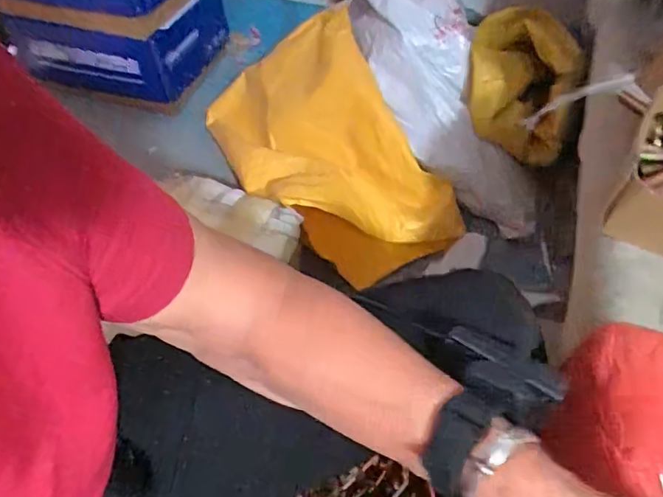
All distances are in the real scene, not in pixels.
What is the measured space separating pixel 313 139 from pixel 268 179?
0.376 ft

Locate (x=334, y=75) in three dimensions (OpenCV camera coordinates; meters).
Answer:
(0.006, -0.322, 0.962)

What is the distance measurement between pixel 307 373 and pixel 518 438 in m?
0.120

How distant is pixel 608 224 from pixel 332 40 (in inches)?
28.35

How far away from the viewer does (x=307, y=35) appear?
3.642ft

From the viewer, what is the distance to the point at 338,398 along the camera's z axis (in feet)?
1.016

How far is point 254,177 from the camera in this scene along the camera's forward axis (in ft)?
3.361

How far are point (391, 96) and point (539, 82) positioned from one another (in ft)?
0.988

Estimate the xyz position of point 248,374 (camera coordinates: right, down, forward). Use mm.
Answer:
(-54, 81, 342)

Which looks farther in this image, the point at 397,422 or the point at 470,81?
the point at 470,81

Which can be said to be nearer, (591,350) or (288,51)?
(591,350)

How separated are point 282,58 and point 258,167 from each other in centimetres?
22.9

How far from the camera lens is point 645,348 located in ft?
1.286

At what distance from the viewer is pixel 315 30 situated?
3.620ft

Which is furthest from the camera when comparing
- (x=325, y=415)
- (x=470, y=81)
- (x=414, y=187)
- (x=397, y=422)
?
(x=470, y=81)

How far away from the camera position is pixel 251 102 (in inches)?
42.94

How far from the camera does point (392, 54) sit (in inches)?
40.76

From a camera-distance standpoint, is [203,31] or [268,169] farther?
[203,31]

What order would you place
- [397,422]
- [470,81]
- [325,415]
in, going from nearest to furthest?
1. [397,422]
2. [325,415]
3. [470,81]

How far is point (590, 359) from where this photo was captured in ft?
1.287

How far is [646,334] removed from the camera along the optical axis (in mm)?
405

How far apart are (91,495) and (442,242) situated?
730 mm

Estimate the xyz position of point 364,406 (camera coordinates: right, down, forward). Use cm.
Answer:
(1.9, 8.9, 30.0)
